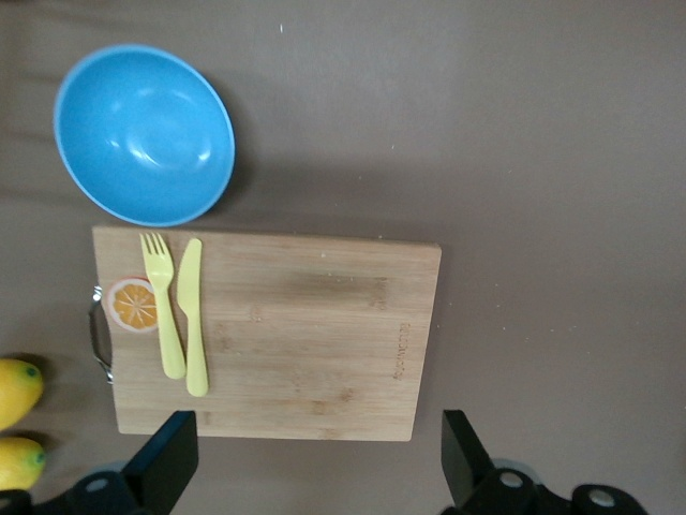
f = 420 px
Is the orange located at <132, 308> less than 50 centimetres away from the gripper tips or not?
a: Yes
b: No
a
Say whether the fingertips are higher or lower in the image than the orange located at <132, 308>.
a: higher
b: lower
b
